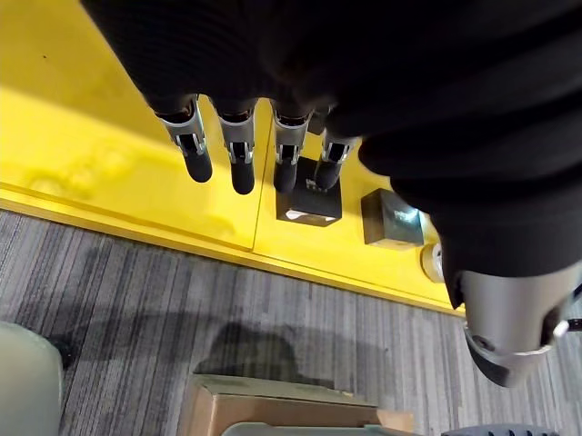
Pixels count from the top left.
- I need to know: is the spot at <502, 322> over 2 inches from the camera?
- Yep
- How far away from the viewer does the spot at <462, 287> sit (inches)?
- It's roughly 4.8 inches from the lens.
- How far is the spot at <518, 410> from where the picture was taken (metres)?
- I'd say 0.839 metres.
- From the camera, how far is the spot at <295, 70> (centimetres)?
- The spot at <295, 70> sits about 6.5 centimetres away.
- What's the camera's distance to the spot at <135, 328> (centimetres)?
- The spot at <135, 328> sits about 46.3 centimetres away.
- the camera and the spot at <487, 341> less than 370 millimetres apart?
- Yep
